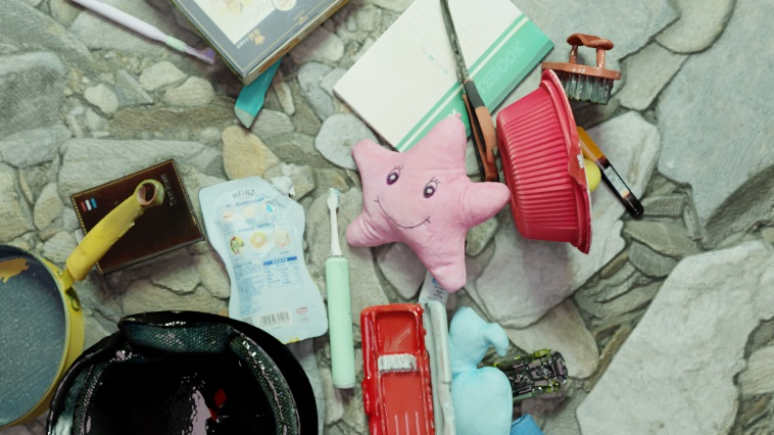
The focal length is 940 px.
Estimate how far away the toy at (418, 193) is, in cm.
100.2
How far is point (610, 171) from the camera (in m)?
1.039
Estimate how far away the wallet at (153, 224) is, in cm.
102.0
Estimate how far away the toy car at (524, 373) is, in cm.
104.1
